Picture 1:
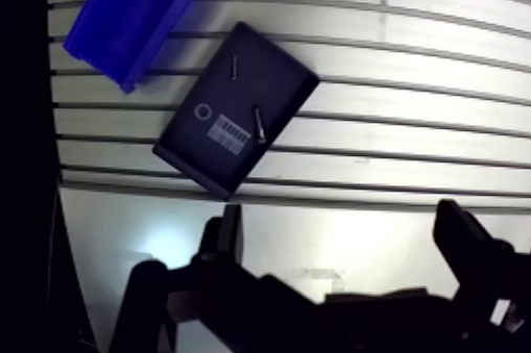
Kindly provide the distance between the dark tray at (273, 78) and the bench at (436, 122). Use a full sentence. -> In the real scene, the dark tray at (273, 78) and the bench at (436, 122) are separated by 23.4 centimetres, point to point.
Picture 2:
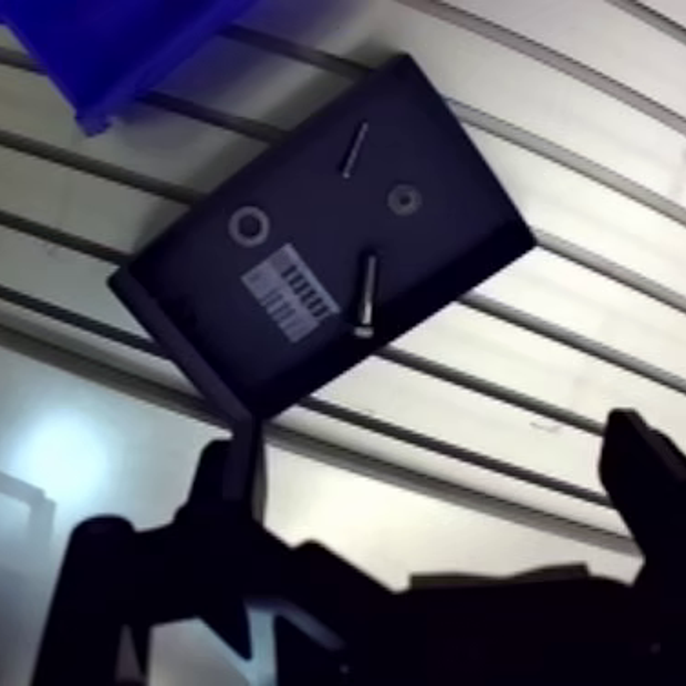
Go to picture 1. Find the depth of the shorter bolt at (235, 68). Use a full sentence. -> The z-distance from the camera to the shorter bolt at (235, 68) is 50.1 centimetres.
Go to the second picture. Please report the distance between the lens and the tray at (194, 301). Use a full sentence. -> The camera sees the tray at (194, 301) at a depth of 41.5 centimetres.
